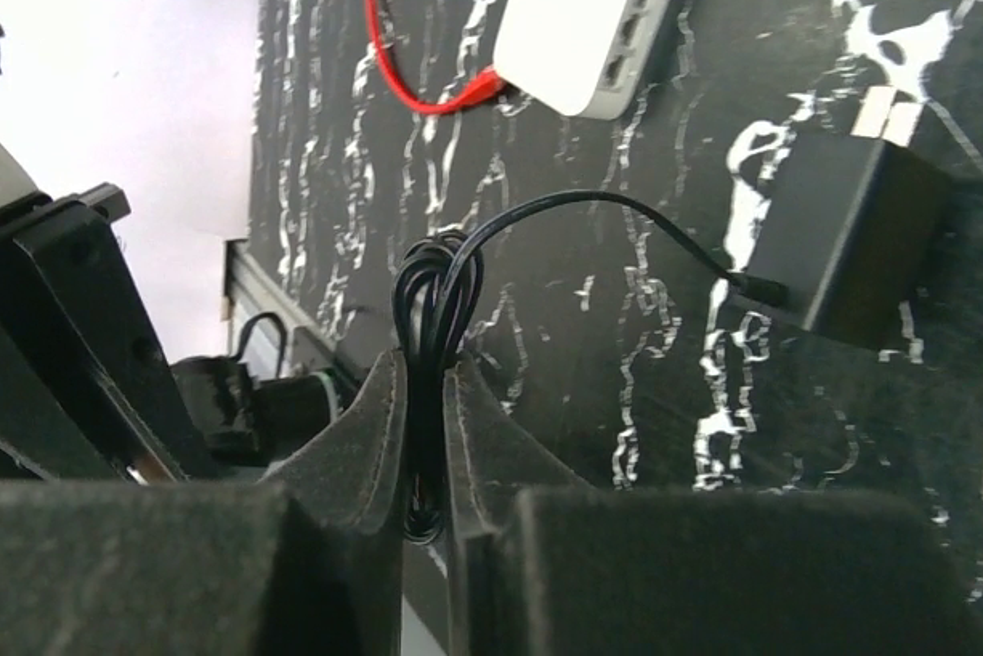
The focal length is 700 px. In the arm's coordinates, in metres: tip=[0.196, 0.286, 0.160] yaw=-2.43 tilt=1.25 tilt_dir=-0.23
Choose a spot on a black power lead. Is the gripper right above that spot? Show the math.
Black power lead: at (453, 270)
Spot straight below the gripper: (805, 330)
Error right in the picture: about 0.020 m (measured in the arm's xy plane; from this camera angle, the point appears left of the landing spot)
Error up in the picture: about 0.018 m
Picture right, in the arm's axes = (cos(yaw), sin(yaw)) = (cos(-2.43), sin(-2.43)) = (-0.757, -0.653)
Picture up, in the arm's axes = (-sin(yaw), cos(yaw)) = (0.653, -0.757)
Move = error right * picture right + error up * picture up = 0.020 * (-0.757, -0.653) + 0.018 * (0.653, -0.757) = (-0.003, -0.027) m
Goal = tip + move = (0.196, 0.286) + (-0.003, -0.027) = (0.193, 0.259) m
Length of the move = sqrt((-0.003)^2 + (-0.027)^2) = 0.027 m
Lined up (within 0.02 m)? 0.027 >= 0.02, so no
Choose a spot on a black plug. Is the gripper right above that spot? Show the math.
Black plug: at (858, 191)
Spot straight below the gripper: (805, 330)
Error right in the picture: about 0.036 m
Error up in the picture: about 0.039 m
Picture right, in the arm's axes = (cos(yaw), sin(yaw)) = (cos(-2.43), sin(-2.43)) = (-0.757, -0.653)
Picture up, in the arm's axes = (-sin(yaw), cos(yaw)) = (0.653, -0.757)
Move = error right * picture right + error up * picture up = 0.036 * (-0.757, -0.653) + 0.039 * (0.653, -0.757) = (-0.002, -0.053) m
Goal = tip + move = (0.196, 0.286) + (-0.002, -0.053) = (0.194, 0.233) m
Length of the move = sqrt((-0.002)^2 + (-0.053)^2) = 0.053 m
Lined up (within 0.02 m)? 0.053 >= 0.02, so no
